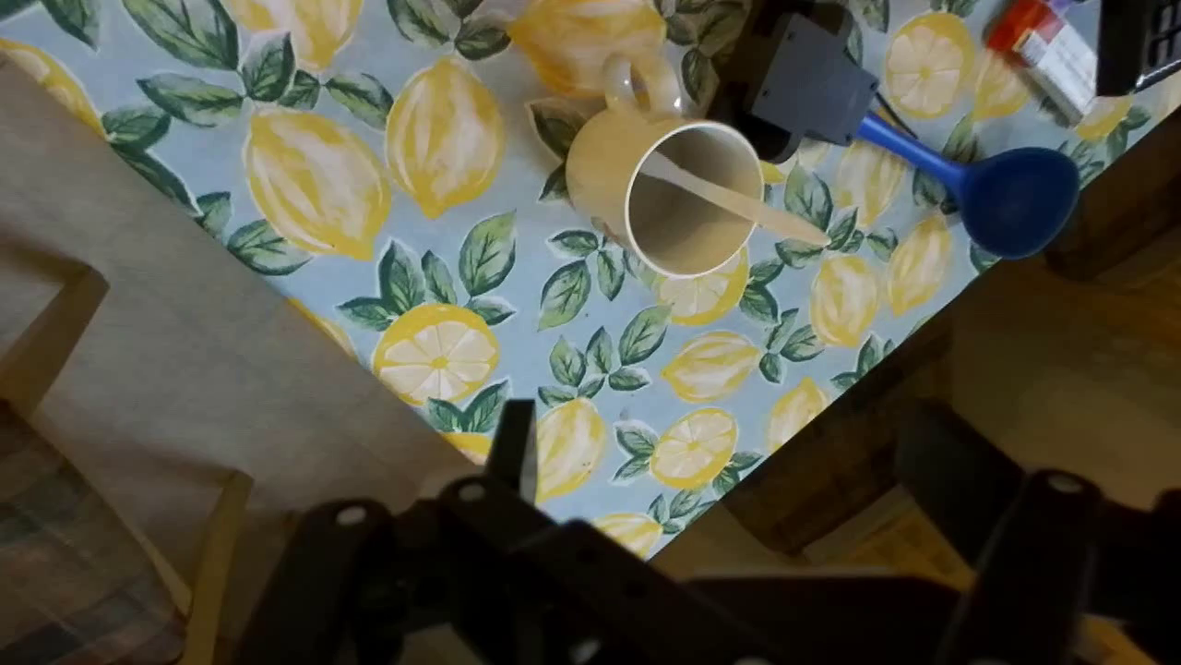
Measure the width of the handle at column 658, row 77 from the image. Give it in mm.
31mm

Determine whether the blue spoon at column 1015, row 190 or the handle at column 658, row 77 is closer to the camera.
the handle

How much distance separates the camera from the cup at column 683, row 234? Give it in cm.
39.9cm

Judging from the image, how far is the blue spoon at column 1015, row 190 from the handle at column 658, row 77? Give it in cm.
33.8cm

